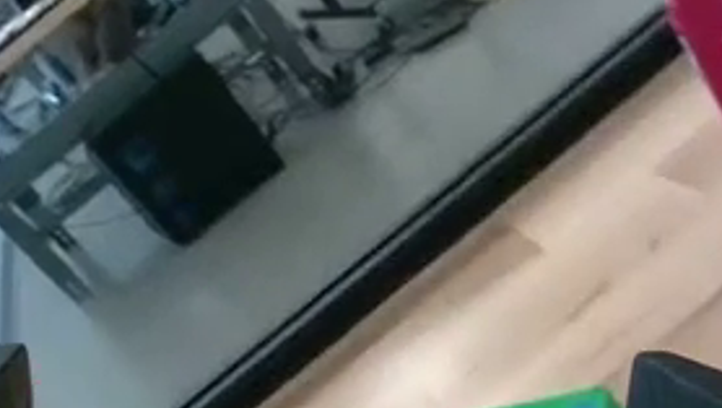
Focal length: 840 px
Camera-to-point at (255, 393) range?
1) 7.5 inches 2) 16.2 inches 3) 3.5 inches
2
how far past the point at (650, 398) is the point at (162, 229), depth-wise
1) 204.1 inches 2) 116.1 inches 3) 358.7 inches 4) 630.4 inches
2
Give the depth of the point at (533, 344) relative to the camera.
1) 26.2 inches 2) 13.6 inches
2
